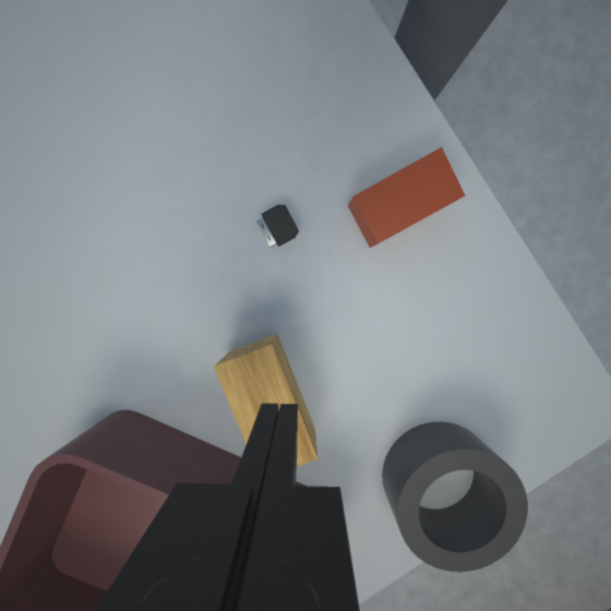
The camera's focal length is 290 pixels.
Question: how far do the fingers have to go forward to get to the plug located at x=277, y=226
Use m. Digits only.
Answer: 0.156

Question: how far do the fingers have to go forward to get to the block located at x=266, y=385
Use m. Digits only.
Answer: 0.116

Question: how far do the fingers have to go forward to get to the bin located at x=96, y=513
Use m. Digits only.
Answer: 0.158

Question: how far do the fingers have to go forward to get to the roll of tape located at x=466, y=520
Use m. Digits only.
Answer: 0.145

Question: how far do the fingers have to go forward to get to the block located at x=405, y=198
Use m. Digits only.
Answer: 0.138

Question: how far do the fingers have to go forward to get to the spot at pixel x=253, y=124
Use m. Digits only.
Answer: 0.167

